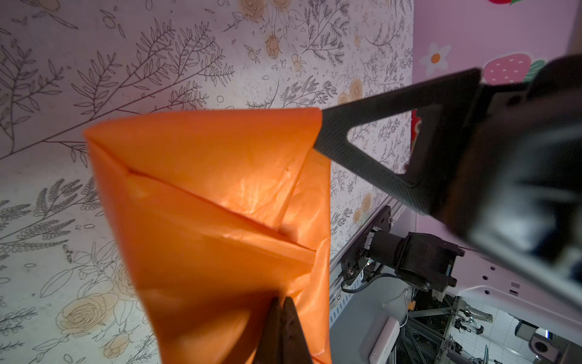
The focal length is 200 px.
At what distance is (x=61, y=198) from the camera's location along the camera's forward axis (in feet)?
0.426

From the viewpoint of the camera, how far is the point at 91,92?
0.131 metres

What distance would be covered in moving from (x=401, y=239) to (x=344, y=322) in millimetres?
202

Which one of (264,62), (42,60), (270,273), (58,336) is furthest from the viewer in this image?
(264,62)

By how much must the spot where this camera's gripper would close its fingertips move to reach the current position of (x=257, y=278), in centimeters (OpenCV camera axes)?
(-1.1, -1.7, -1.2)

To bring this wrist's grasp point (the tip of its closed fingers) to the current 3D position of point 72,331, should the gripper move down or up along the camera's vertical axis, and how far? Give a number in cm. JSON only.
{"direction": "down", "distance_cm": 4.4}

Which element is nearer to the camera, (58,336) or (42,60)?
(42,60)

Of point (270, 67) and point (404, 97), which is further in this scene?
point (270, 67)

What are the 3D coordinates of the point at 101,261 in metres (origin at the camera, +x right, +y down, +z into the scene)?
(-0.133, 0.049, 0.148)

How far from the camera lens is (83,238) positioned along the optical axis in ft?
0.458

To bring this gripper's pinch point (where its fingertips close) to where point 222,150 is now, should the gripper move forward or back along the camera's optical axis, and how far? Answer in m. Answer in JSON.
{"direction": "back", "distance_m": 0.031}

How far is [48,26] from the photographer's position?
0.380 feet

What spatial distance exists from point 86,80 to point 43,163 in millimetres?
54

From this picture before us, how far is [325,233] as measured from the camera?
10.2cm

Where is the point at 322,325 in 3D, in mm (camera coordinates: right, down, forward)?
(20, 67, 107)

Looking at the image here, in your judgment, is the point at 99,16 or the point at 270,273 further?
the point at 99,16

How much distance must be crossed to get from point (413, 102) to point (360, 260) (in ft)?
1.220

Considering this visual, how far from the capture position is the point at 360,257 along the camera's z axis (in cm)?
40.4

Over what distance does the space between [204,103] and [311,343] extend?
18.1 cm

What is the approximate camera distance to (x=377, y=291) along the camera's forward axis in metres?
0.520

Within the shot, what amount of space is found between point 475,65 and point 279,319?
1.996 ft

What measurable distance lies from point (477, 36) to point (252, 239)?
0.598m

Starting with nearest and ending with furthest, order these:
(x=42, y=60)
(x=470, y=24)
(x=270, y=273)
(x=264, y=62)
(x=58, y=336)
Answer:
1. (x=270, y=273)
2. (x=42, y=60)
3. (x=58, y=336)
4. (x=264, y=62)
5. (x=470, y=24)

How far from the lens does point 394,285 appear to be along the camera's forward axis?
606mm

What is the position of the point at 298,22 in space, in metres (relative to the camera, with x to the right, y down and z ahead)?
(0.016, -0.175, 0.229)

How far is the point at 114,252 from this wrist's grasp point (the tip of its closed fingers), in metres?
0.139

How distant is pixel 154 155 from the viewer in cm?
5.8
